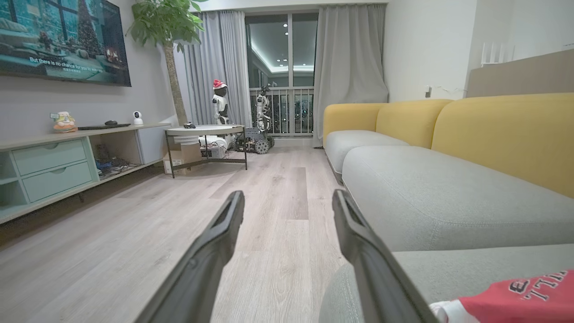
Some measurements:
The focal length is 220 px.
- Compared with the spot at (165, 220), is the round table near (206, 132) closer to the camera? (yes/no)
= no
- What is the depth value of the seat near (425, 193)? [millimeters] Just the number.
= 713
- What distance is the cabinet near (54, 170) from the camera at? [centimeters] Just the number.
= 128.0
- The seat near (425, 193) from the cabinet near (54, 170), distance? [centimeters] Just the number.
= 189.9
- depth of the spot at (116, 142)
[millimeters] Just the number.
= 1962
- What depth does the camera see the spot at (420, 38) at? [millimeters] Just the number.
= 2363
